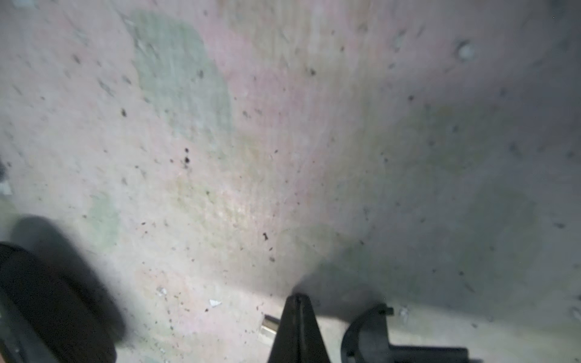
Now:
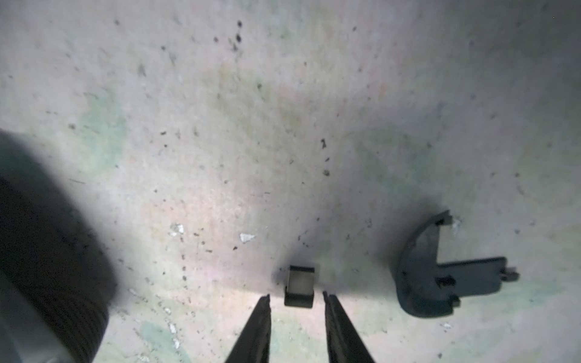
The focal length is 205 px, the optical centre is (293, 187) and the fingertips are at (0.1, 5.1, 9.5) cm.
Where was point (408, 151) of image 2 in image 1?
[342, 246]
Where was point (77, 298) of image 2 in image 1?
[87, 344]
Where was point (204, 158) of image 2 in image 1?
[174, 242]
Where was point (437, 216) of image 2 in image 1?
[379, 306]
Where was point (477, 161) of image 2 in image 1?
[415, 258]
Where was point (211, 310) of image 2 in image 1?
[195, 355]
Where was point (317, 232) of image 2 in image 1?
[272, 305]
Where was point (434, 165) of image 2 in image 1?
[370, 259]
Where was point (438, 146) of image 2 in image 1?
[370, 243]
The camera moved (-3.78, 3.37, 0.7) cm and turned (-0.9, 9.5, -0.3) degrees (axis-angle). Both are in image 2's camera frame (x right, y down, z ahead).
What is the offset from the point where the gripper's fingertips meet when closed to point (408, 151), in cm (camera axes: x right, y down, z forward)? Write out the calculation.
Match in image 1: (342, 246)
Lens distortion: small
Without the rotation = (342, 246) rotated by (0.9, -9.5, 0.3) degrees = (307, 241)
Parallax in x = 307 - 408 = -101 px
Pixels from centre = 307 - 293 = 14 px
Depth = (focal length * move right - pixels from centre * move ahead) / parallax = (205 * (-3.78) - 14 * 0.7) / (-101) = (-774.9 - 9.8) / (-101) = -784.7 / (-101) = 7.8 cm
Right of the camera = (x - centre x) * depth / focal length = (408 - 293) * 7.8 / 205 = 4.4 cm
Down from the camera = (y - centre y) * depth / focal length = (151 - 187) * 7.8 / 205 = -1.4 cm
From the fingertips = (right, down, depth) - fingertips = (4.4, -1.4, 7.8) - (0.1, 5.1, 9.5) = (4.3, -6.5, -1.7) cm
Between the fingers? no
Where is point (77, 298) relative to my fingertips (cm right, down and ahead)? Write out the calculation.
Match in image 1: (87, 344)
Lens distortion: small
Without the rotation = (87, 344) rotated by (0.9, -9.5, 0.3) degrees = (7, 371)
Parallax in y = 371 - 298 = 73 px
Pixels from centre = 371 - 187 = 184 px
Depth = (focal length * move down - pixels from centre * move ahead) / parallax = (205 * 3.37 - 184 * 0.7) / 73 = (690.85 - 128.8) / 73 = 562.05 / 73 = 7.7 cm
Right of the camera ~ -8.2 cm
Down from the camera ~ 3.9 cm
From the fingertips = (right, down, depth) - fingertips = (-8.2, 3.9, 7.7) - (0.1, 5.1, 9.5) = (-8.3, -1.2, -1.8) cm
Between the fingers? no
